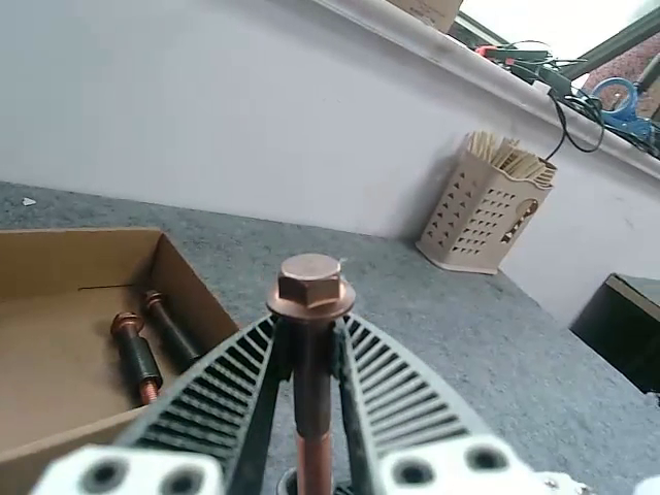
Of the surface at (315, 323) and the surface at (221, 69), the more distant from the viewpoint is the surface at (221, 69).
The camera sees the copper bolt at (309, 292) at a depth of 111mm.
From where the picture was taken, the surface at (159, 84) is about 415mm away.
